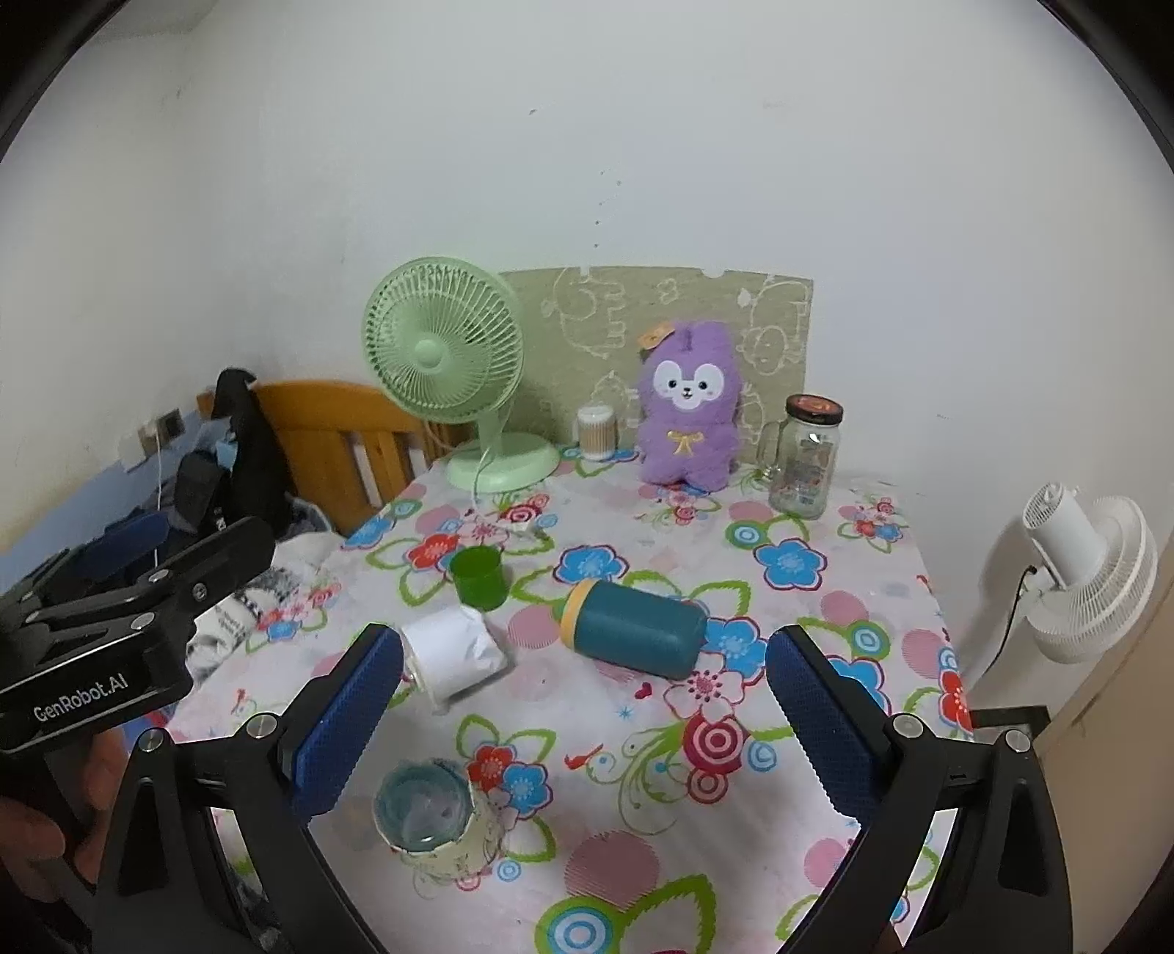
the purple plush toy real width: 122 mm
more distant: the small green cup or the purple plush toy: The purple plush toy
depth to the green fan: 470 mm
